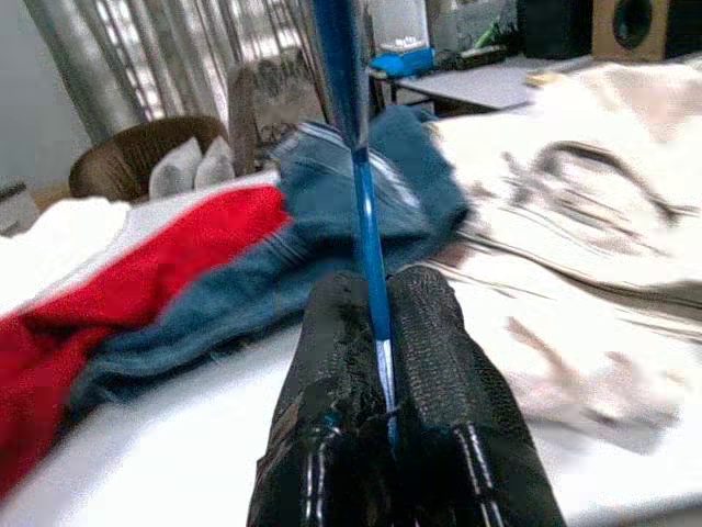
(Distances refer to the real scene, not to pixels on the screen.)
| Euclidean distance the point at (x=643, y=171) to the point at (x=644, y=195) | 2.1 cm |
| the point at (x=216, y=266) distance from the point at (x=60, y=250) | 43.5 cm |
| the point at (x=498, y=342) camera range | 23.8 cm |
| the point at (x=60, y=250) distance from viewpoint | 64.5 cm |
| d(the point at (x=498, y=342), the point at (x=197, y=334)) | 20.1 cm |
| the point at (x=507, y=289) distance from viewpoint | 27.9 cm |
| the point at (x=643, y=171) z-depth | 31.3 cm |
